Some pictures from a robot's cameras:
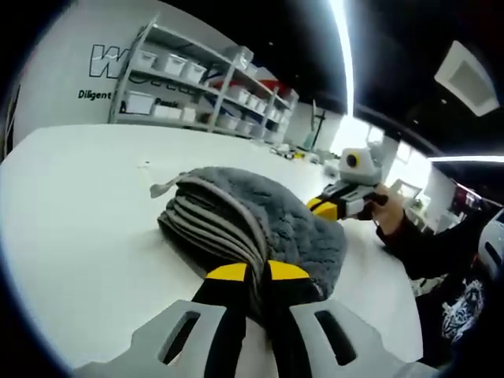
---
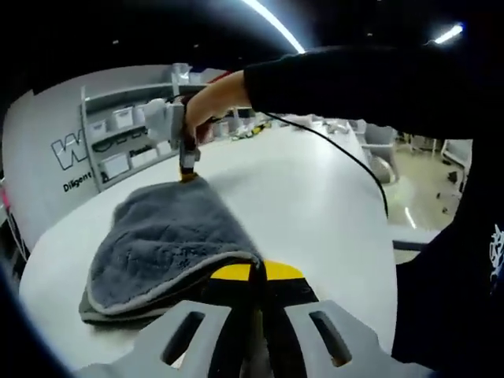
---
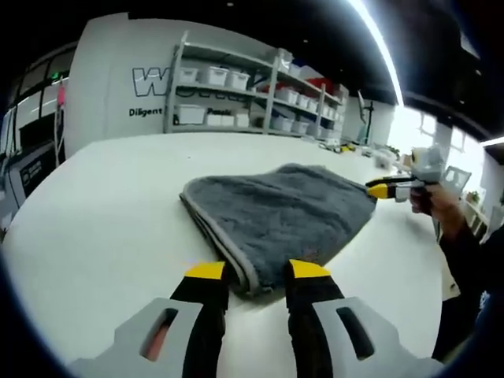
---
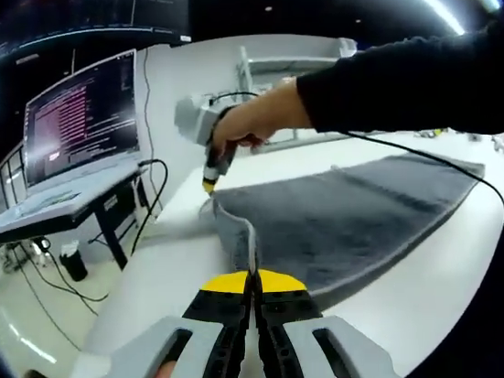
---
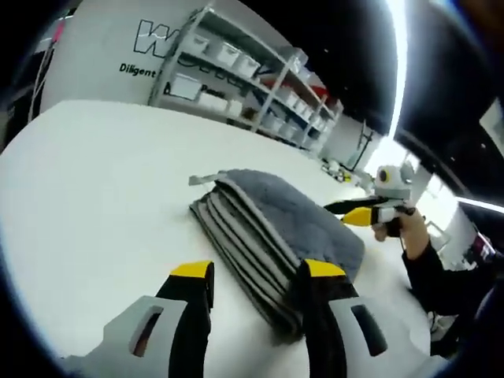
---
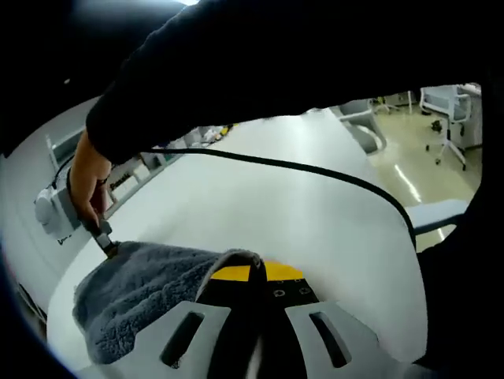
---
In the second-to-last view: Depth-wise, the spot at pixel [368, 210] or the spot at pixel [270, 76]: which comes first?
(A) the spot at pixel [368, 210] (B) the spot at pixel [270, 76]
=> A
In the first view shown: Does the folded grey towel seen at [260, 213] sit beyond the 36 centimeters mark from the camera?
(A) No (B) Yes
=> A
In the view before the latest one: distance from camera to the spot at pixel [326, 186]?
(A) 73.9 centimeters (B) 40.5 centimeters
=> A
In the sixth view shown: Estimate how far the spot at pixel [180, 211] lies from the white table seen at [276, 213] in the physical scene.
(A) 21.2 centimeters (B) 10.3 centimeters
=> A
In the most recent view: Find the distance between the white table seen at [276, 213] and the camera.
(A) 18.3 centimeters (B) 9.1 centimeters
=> A
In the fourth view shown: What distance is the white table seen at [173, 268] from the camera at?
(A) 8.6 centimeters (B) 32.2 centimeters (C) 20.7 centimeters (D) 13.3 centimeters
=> C
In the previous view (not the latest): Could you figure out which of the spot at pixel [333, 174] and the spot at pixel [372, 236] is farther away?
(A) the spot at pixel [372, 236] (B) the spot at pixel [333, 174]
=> B
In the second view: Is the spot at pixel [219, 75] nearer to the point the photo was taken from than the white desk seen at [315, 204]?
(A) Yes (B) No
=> B
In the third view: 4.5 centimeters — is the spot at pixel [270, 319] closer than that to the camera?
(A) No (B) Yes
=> A
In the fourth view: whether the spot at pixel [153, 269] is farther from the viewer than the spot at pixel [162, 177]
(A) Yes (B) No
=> B
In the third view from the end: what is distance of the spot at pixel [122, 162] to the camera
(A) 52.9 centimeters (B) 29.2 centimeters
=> B
